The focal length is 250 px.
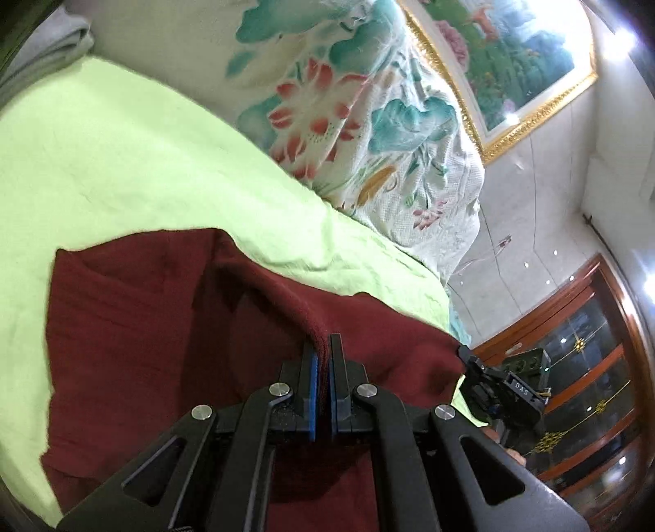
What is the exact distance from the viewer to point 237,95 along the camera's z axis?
11.61 inches

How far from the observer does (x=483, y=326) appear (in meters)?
1.707

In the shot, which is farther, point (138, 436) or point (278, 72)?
point (278, 72)

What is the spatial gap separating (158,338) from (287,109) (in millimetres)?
367

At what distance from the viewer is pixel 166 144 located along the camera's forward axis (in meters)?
0.233

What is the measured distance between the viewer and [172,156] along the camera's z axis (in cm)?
23.8

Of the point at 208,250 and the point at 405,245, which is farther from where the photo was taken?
the point at 405,245

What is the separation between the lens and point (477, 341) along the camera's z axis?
5.796 feet

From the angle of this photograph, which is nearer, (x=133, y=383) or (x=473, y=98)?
(x=133, y=383)

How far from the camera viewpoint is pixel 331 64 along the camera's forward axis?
0.911ft

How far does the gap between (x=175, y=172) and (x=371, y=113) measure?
0.332 m

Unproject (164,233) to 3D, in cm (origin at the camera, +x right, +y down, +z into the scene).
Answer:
(-13.4, -3.6, 18.5)

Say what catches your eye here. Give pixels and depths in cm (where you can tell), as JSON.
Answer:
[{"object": "gold-framed painting", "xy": [512, 61]}, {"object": "dark red garment", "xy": [164, 319], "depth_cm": 15.6}, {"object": "white floral quilt", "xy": [369, 123], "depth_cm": 38.6}, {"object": "light green sheet", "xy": [123, 164], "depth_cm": 18.2}, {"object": "wooden cabinet", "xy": [594, 368]}]

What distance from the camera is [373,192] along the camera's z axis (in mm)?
539

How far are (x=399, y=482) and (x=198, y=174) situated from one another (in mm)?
326

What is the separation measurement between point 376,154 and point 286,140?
185 mm

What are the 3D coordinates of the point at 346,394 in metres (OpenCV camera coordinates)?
(0.008, 0.039, 0.077)

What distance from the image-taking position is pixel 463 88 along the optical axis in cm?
49.5
